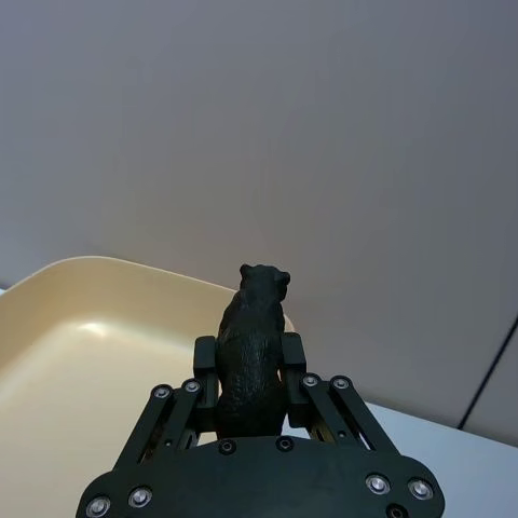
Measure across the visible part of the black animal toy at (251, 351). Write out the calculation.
True size ≈ 2.5 cm
Edge pixels: (216, 351), (282, 352)
Size in pixels = √((282 − 216)² + (352 − 351)²) = 66 px
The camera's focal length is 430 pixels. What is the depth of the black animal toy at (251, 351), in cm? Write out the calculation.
Depth = focal length × true size / size in pixels = 430 × 2.5 / 66 = 16.3 cm
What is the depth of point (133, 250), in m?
0.42
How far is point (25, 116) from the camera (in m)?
0.38
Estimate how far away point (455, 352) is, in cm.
37.1
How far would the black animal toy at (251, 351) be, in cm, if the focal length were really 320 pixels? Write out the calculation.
Depth = focal length × true size / size in pixels = 320 × 2.5 / 66 = 12.1 cm
